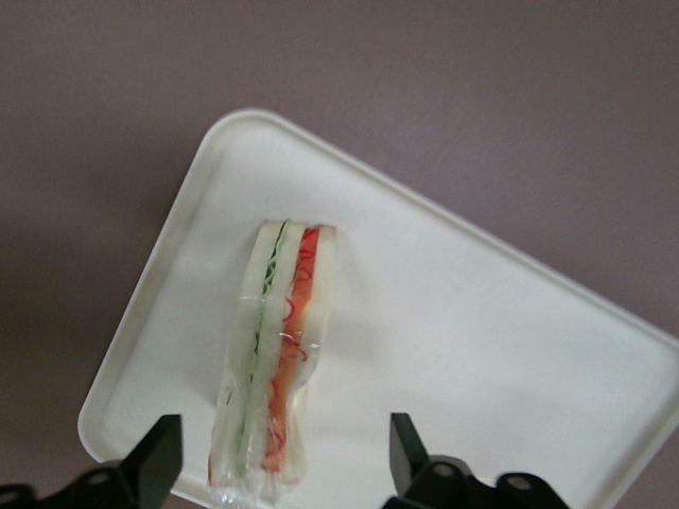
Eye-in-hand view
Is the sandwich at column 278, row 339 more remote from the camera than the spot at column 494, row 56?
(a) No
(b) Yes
a
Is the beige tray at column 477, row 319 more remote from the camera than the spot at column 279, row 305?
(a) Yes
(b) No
a
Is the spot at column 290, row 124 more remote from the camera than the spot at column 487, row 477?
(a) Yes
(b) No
b
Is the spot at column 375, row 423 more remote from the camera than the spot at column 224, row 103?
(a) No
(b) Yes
b
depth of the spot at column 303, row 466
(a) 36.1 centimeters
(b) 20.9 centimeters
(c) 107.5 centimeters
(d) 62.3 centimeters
b
